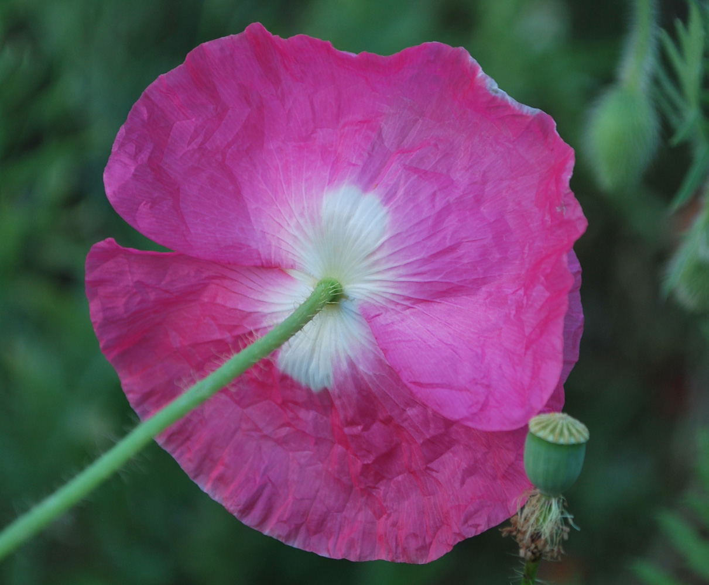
> The veined petal at pixel (289, 427), length end to end? Tell me briefly.
Around 6.9 cm long.
> The crinkled petal at pixel (396, 152), length end to end? Tell me briefly.
Around 6.4 cm long.
> For a 3.5 cm opening, is the pink poppy flower at pixel (401, 262) narrow enough?
no
